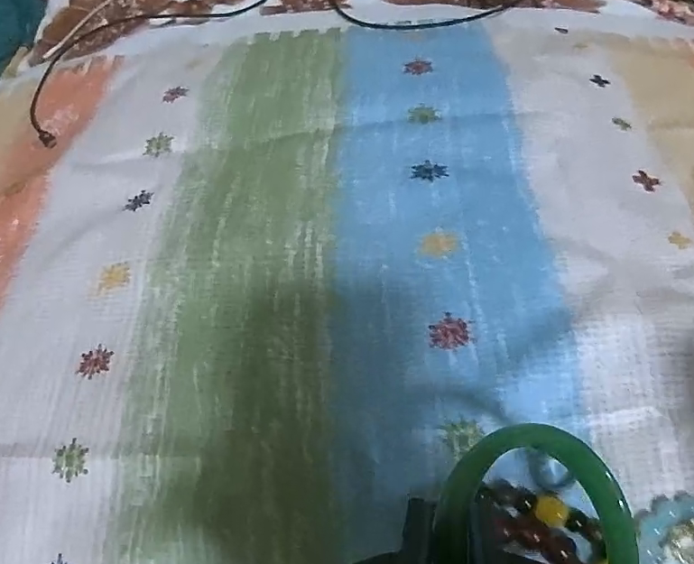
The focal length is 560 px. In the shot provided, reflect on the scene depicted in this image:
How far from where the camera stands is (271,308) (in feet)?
0.93

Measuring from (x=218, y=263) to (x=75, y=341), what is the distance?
0.09 metres

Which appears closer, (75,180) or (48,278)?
(48,278)

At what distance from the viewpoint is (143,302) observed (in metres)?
0.30

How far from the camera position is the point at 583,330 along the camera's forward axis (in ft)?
0.82

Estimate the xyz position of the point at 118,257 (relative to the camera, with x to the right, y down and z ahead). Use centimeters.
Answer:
(-14.0, -1.9, 32.1)

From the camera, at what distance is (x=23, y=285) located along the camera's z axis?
0.32 m

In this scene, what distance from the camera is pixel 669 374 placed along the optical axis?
22.7cm

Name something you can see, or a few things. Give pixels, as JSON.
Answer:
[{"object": "green bangle", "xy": [606, 502]}]

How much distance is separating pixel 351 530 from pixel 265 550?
0.04 metres

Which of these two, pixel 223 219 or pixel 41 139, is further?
pixel 41 139

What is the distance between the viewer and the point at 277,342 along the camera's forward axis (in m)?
0.27

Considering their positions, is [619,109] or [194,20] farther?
[194,20]

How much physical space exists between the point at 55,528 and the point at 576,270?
0.29 meters

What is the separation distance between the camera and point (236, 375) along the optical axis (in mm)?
261

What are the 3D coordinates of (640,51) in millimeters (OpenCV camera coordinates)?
(251, -223, 425)

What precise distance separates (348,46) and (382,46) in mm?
28

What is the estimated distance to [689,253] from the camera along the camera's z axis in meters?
0.27
